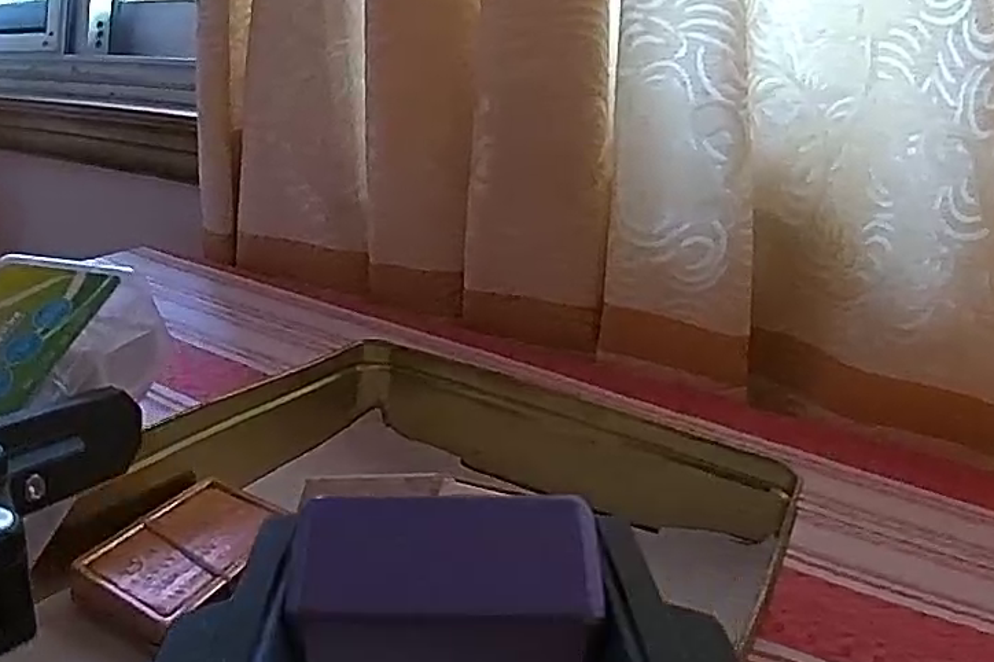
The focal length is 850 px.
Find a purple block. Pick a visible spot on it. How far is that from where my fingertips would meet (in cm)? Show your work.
Where the fingertips would meet: at (448, 553), depth ~ 12.9 cm
Purple block: at (441, 618), depth ~ 9.4 cm
Forward = object depth - fingertip depth = 9.4 - 12.9 = -3.5 cm
Right of the fingertips ~ -0.1 cm
Down from the fingertips ~ -0.2 cm
Total distance = sqrt(forward**2 + right**2 + down**2) = sqrt((-3.5)**2 + (-0.1)**2 + (-0.2)**2) = 3.5 cm
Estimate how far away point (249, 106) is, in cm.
59.8
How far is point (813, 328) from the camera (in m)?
0.46
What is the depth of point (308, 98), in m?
0.56
